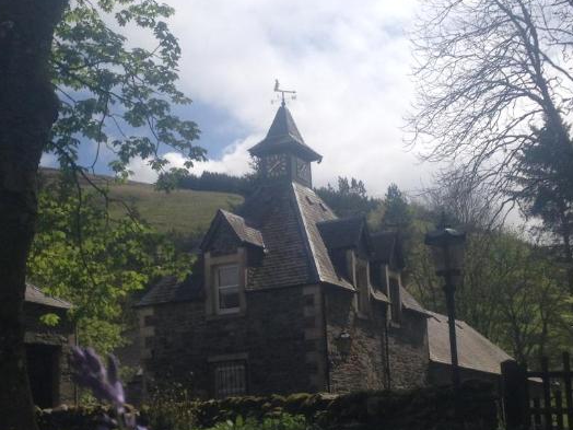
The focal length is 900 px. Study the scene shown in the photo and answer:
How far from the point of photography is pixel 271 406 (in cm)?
2247

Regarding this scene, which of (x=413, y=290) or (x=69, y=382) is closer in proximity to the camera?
(x=69, y=382)

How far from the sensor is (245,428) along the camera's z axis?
744 inches

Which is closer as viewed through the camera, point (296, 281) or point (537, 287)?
point (296, 281)

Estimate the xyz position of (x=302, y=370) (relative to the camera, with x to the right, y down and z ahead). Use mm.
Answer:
(565, 5527, 31823)

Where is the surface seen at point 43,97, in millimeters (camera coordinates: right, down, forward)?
(-2783, -1332, 10457)

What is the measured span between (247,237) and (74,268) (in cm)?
1516

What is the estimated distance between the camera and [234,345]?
33.1m

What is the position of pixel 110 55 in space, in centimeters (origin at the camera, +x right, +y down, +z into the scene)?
(-342, -310, 1783)

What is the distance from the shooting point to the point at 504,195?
76.9ft

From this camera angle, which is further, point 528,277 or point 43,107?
point 528,277

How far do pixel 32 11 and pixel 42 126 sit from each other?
4.63 ft

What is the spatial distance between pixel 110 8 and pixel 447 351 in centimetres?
3018

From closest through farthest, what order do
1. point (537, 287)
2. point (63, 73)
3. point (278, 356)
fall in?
point (63, 73)
point (278, 356)
point (537, 287)

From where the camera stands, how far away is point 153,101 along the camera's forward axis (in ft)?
57.7

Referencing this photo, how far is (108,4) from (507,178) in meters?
11.1

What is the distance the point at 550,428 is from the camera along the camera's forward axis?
14.1 meters

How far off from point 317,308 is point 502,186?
10349mm

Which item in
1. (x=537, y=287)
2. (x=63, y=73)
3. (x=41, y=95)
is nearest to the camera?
(x=41, y=95)

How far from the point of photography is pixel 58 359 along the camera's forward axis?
1335 inches

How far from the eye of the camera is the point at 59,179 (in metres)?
18.4

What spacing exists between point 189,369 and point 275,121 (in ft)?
54.4

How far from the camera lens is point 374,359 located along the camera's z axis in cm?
3615
